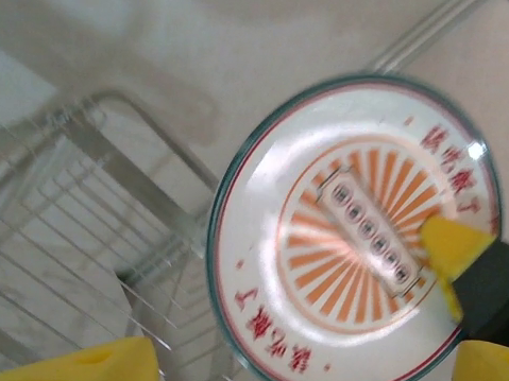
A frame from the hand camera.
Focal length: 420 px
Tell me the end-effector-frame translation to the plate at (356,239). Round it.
right: 0.03 m, down: 0.05 m and forward: 0.13 m
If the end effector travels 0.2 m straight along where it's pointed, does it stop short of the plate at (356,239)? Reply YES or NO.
NO
